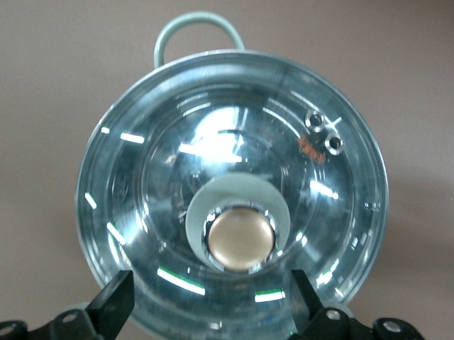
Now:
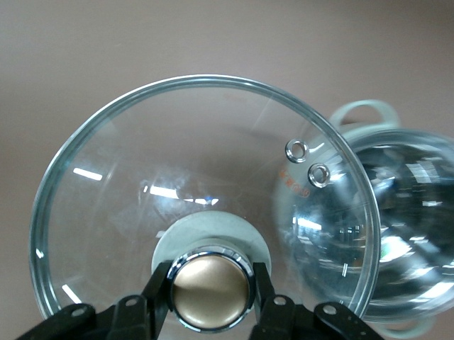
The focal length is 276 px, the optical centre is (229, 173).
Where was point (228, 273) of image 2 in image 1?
moved
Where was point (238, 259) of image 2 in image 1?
moved
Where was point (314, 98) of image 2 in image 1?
[176, 49]
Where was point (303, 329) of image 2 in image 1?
on the gripper
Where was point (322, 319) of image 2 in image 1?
on the gripper
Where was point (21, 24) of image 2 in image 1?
out of view
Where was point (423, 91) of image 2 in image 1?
[309, 53]
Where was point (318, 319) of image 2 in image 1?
on the gripper
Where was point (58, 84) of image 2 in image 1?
out of view
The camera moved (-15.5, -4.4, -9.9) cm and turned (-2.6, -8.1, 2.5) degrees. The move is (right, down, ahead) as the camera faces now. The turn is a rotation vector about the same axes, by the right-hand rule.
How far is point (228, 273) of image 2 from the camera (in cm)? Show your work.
Match in image 1: it moved, so can't triangulate
Depth ≈ 13.2 cm
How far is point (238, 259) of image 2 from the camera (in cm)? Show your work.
Match in image 1: it moved, so can't triangulate
Depth ≈ 13.3 cm
